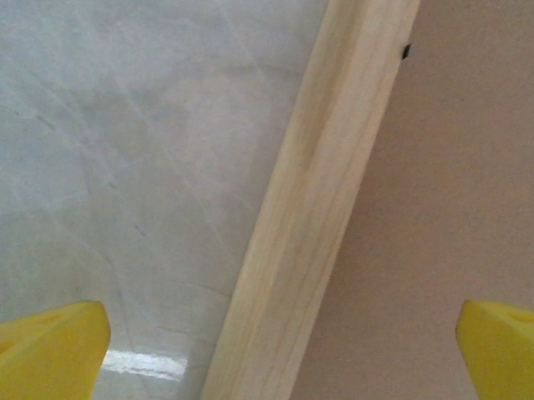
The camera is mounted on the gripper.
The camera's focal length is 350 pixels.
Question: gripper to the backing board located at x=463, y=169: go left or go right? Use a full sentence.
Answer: Relative to the end effector, the backing board located at x=463, y=169 falls on the right.

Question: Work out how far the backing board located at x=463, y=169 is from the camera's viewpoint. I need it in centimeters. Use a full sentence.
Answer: The depth of the backing board located at x=463, y=169 is 16 cm.

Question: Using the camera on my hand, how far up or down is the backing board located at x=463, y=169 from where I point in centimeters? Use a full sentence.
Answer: Looking through the wrist camera, the vertical separation between the gripper's forward line and the backing board located at x=463, y=169 is 1 cm up.

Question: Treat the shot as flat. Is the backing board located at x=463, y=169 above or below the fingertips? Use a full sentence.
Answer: The backing board located at x=463, y=169 appears above the fingertips in the shot.

